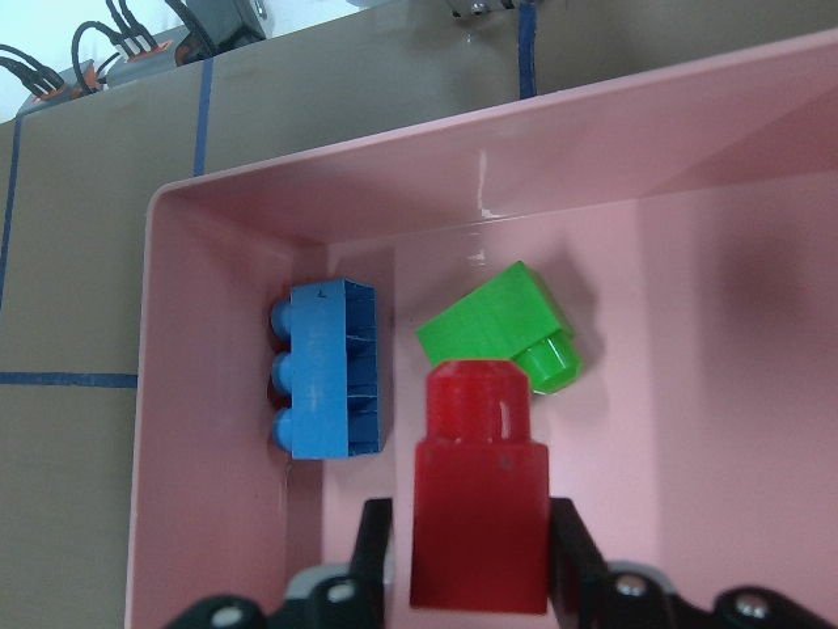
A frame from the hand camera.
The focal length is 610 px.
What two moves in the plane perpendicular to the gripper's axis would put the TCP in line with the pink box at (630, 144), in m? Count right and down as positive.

(0.071, -0.115)

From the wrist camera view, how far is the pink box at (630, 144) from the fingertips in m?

0.166

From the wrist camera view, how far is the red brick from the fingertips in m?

0.027

